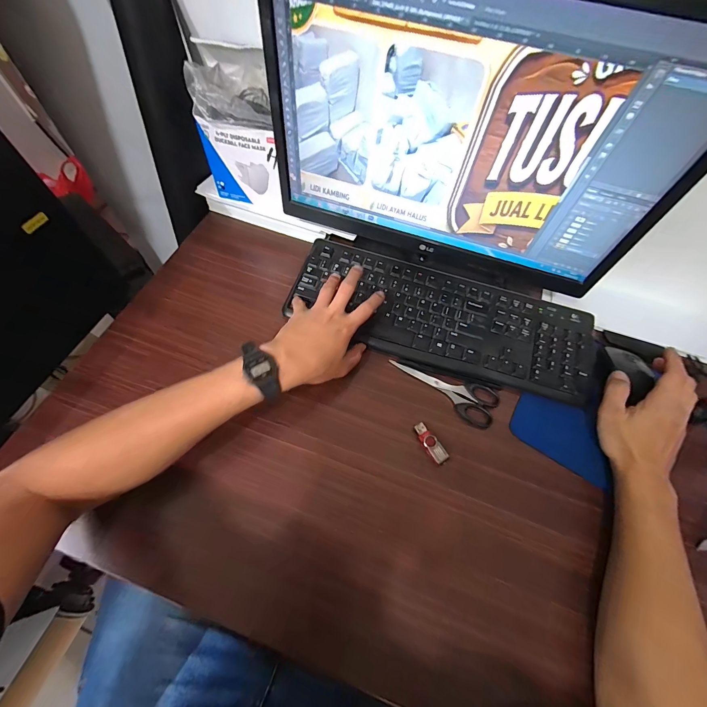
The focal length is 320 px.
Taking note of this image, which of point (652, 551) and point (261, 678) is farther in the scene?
point (261, 678)

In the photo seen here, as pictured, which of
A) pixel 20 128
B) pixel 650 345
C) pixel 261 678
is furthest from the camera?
pixel 20 128

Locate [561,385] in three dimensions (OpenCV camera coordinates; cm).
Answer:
(28.0, 4.3, 43.0)

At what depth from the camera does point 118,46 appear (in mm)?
423

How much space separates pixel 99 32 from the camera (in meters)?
0.41

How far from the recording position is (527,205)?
1.190 feet

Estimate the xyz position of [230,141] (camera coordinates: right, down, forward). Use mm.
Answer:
(-171, -293, 442)

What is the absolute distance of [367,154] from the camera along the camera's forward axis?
0.38 metres

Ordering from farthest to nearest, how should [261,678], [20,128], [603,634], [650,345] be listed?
[20,128] → [650,345] → [261,678] → [603,634]

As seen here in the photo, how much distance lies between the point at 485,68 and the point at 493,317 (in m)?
0.29

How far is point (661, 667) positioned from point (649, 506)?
0.445ft

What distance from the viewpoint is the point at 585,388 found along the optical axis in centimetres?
42.7

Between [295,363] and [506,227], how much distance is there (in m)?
0.30

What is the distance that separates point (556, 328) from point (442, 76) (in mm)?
346

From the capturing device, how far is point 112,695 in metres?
0.38

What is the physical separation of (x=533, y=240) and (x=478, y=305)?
11.3cm

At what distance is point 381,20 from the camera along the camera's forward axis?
281 mm

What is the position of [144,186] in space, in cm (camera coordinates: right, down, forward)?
(-40.1, -32.2, 61.5)

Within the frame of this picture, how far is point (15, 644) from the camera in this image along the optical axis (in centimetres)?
40.9

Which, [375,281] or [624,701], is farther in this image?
[375,281]

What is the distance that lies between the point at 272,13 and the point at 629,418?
1.855ft

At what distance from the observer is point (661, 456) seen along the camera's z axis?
0.36 metres

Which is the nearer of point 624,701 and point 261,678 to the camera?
point 624,701
